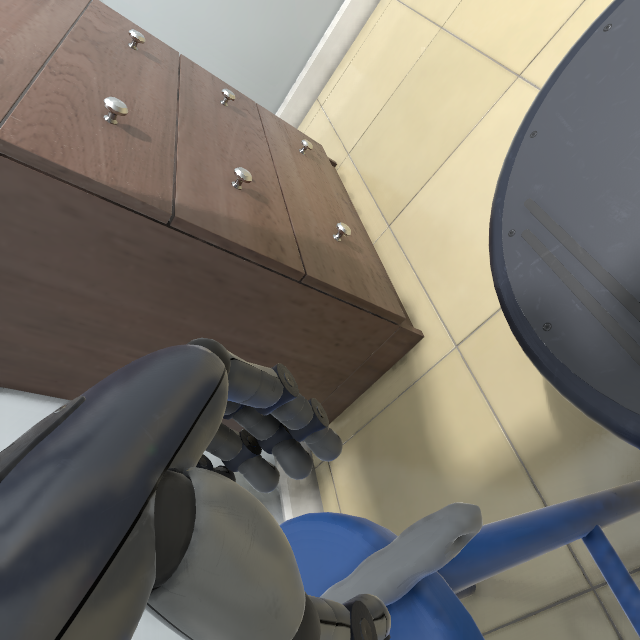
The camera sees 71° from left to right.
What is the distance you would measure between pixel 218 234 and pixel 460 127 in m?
0.662

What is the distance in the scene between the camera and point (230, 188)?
2.539ft

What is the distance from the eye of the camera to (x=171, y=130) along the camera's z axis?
79.0cm

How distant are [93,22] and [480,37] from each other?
846mm

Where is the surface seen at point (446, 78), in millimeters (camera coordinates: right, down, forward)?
(310, -592, 1106)

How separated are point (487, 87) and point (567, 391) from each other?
82.7cm

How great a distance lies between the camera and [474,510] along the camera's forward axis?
200 millimetres

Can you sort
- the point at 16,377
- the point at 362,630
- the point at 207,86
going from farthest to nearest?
1. the point at 207,86
2. the point at 16,377
3. the point at 362,630

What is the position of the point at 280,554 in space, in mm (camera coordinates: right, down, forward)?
(-9, 52, 100)

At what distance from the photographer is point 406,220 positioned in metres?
1.060

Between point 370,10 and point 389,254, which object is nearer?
point 389,254

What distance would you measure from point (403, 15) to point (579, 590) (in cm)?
150.9

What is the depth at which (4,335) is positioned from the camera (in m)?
0.687

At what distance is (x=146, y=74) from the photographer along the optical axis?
0.900m

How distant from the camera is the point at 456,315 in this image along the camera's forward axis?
852mm

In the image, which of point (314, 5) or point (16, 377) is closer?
point (16, 377)

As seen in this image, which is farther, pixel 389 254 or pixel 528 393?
pixel 389 254

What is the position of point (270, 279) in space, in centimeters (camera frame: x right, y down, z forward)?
(-7.9, -6.4, 71.7)

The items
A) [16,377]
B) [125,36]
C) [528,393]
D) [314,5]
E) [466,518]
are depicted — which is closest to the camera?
[466,518]

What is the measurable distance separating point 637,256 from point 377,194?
0.867m

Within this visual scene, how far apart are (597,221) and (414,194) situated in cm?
68.4

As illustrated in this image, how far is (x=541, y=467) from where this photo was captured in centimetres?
64.3

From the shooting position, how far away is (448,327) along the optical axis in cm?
85.8
